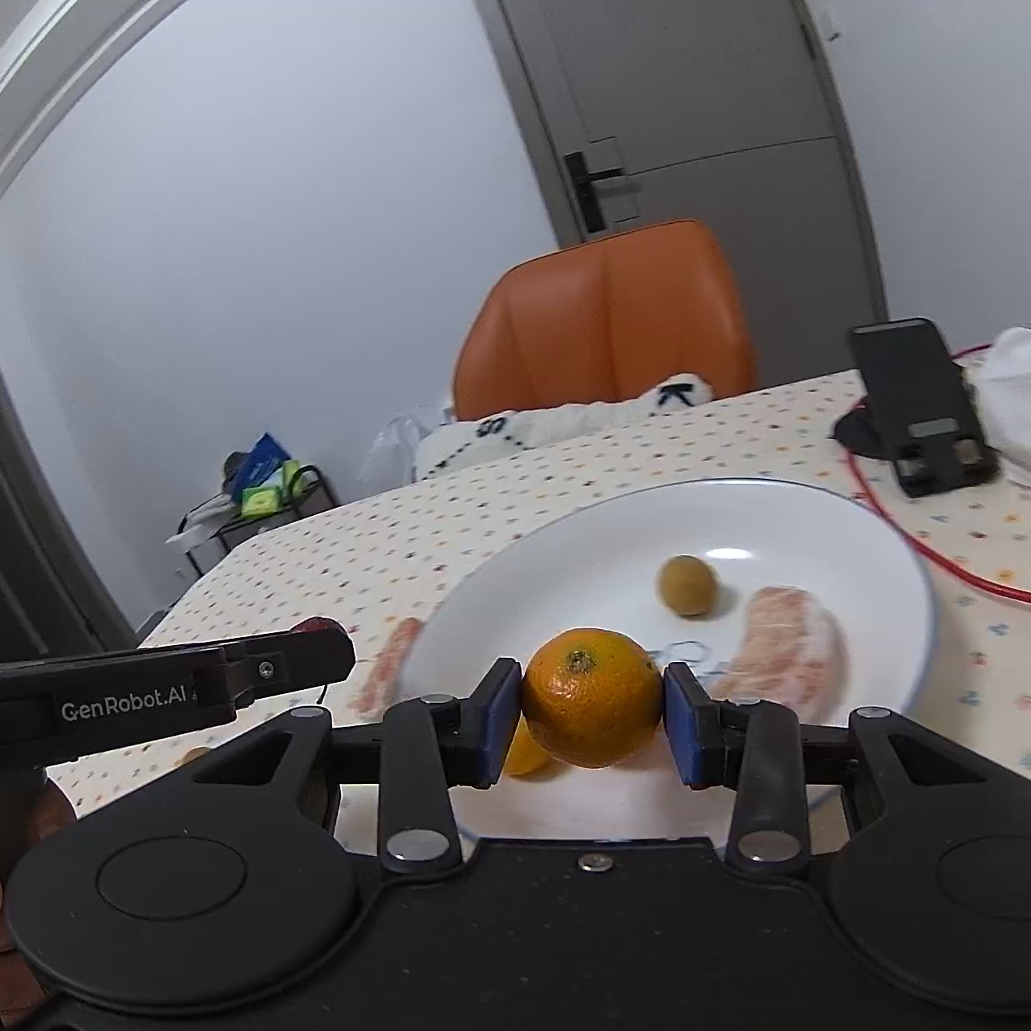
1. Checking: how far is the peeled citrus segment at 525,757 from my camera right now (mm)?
198 mm
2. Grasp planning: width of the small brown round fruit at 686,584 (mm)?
26 mm
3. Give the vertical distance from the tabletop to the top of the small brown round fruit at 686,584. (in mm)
30 mm
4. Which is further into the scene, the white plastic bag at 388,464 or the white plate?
the white plastic bag
